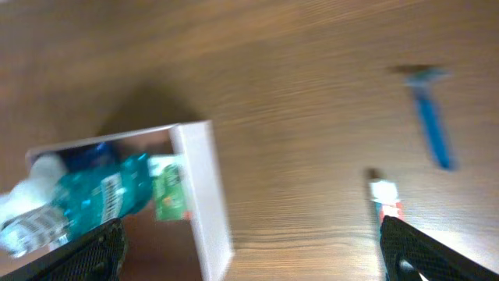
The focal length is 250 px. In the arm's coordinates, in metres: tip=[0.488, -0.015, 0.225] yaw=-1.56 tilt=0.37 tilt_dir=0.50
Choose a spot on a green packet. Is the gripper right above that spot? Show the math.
Green packet: at (172, 211)
Where the gripper would land: (281, 148)
Error right in the picture ≈ -0.140 m
Error up in the picture ≈ -0.084 m
Picture right, in the arm's axes = (cos(yaw), sin(yaw)) = (cos(-1.56), sin(-1.56)) = (0.011, -1.000)
Picture up, in the arm's axes = (-sin(yaw), cos(yaw)) = (1.000, 0.011)
Move = error right × picture right + error up × picture up = -0.140 × (0.011, -1.000) + (-0.084) × (1.000, 0.011) = (-0.086, 0.139) m
Goal = tip + move = (0.488, -0.015) + (-0.086, 0.139) = (0.402, 0.124) m
Distance to move = √((-0.086)² + 0.139²) = 0.163 m
Lined up (within 0.02 m)? 0.163 ≥ 0.02, so no
